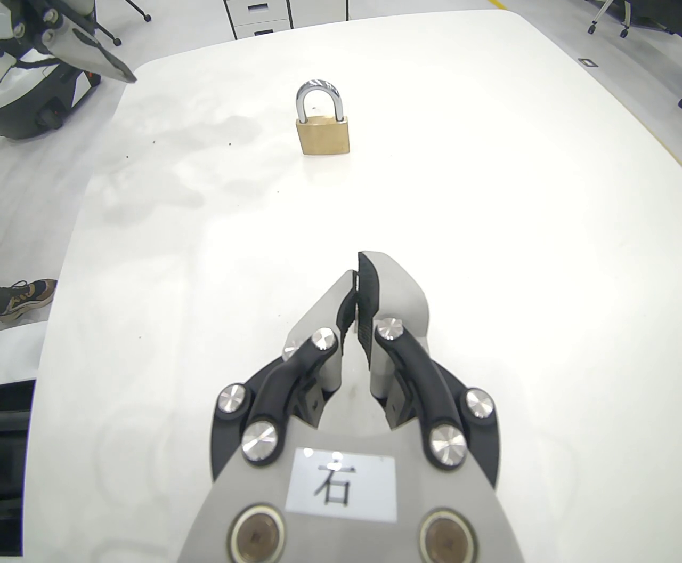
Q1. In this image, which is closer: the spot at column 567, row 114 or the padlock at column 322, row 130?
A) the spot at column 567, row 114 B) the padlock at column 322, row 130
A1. B) the padlock at column 322, row 130

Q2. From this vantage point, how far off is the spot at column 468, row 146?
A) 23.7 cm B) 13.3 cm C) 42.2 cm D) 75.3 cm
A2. A) 23.7 cm

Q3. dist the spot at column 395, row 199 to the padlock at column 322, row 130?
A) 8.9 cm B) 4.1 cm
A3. A) 8.9 cm

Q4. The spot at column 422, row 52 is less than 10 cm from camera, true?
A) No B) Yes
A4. A) No

